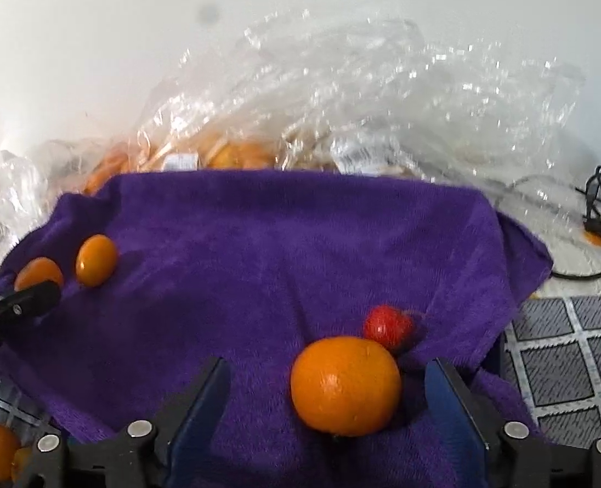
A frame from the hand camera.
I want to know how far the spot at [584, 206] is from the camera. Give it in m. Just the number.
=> 0.228
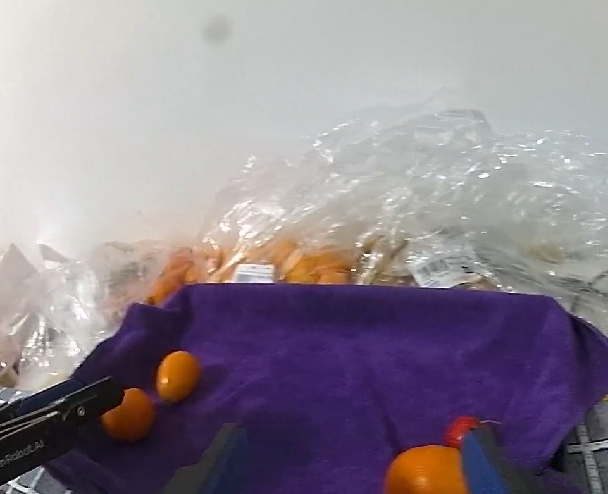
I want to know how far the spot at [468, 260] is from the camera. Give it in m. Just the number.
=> 0.281
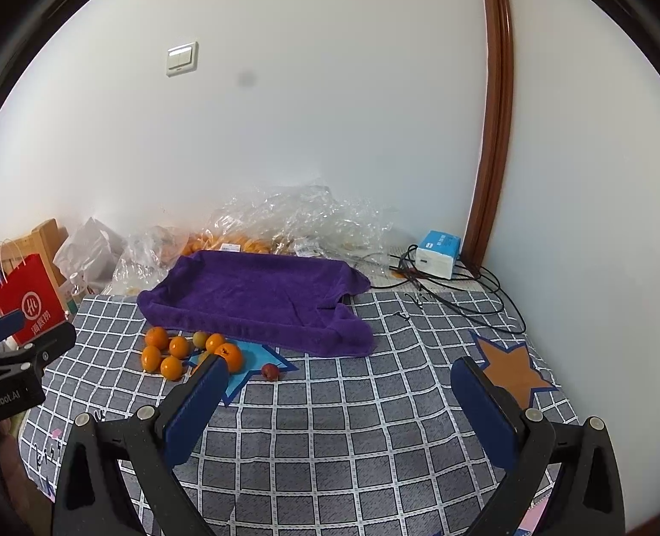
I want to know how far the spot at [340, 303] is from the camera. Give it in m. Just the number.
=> 0.422
